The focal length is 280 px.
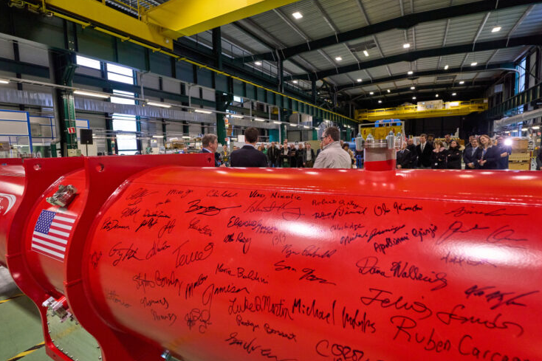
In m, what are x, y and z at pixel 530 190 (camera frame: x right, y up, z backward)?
(0.72, -0.03, -0.76)

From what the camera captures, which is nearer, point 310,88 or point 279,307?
point 279,307

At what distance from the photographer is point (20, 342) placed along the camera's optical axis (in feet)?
7.69

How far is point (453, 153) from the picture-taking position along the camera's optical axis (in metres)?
7.25

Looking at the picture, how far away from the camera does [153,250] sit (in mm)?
1116

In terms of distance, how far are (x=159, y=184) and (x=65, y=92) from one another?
674 centimetres

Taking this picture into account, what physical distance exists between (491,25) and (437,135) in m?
22.1

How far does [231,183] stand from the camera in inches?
47.9

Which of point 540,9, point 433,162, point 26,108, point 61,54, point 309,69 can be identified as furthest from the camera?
point 309,69

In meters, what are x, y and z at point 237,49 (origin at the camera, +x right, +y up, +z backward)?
(-1.64, 6.44, -13.29)

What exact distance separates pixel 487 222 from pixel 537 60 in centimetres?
2111

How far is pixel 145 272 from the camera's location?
3.65 feet

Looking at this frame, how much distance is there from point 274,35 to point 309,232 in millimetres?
12166

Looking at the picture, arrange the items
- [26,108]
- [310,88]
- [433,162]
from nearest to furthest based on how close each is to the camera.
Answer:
1. [433,162]
2. [26,108]
3. [310,88]

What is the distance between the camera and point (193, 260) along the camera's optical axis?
3.34ft

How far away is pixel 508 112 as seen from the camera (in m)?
18.6

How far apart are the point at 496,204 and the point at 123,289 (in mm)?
1368

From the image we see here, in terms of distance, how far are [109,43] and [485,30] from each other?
15.1 meters

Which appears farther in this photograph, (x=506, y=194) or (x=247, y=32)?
(x=247, y=32)

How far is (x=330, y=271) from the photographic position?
2.58 feet

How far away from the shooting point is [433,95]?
96.7ft

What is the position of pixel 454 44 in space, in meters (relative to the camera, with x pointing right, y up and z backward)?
(9.30, 6.90, -13.68)
